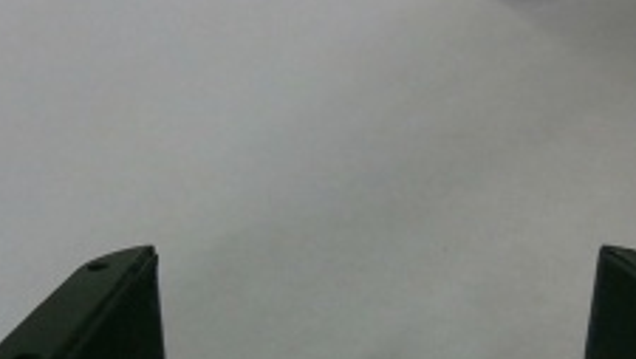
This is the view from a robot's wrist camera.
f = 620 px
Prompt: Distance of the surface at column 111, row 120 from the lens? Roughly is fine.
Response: 199 mm

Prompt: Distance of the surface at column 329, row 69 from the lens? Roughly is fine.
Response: 200 mm

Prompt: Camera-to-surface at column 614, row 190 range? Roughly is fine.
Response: 158 mm

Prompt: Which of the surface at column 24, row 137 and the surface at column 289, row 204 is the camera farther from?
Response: the surface at column 24, row 137

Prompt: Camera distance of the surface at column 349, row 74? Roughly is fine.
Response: 198 mm

